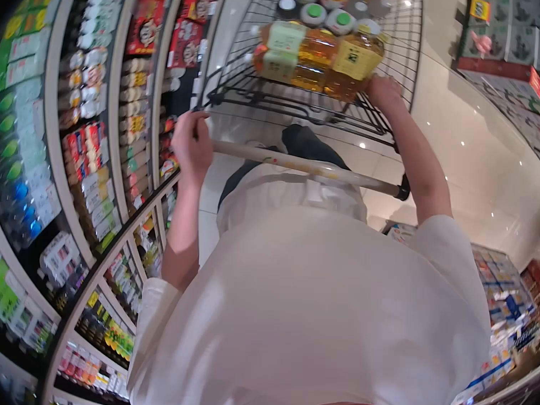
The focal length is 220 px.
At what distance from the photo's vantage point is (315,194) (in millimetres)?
424

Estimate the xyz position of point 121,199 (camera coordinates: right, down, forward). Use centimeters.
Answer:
(-59.2, -1.3, 73.1)

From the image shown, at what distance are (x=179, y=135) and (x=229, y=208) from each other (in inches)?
8.28

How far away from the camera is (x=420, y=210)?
316 mm

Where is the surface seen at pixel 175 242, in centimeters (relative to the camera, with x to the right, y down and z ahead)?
(-19.1, 7.9, 40.9)

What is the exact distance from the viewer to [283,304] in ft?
0.71

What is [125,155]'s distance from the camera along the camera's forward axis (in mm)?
758

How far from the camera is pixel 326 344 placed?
0.536 feet

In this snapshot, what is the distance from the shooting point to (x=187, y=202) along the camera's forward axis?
42.2 centimetres

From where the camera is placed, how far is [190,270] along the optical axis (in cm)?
42.1

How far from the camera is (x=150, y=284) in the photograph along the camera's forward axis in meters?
0.30

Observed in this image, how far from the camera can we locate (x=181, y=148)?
0.41 metres

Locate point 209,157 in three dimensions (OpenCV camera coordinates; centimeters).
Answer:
(-12.1, -8.9, 42.0)

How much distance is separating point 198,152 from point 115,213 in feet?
1.99
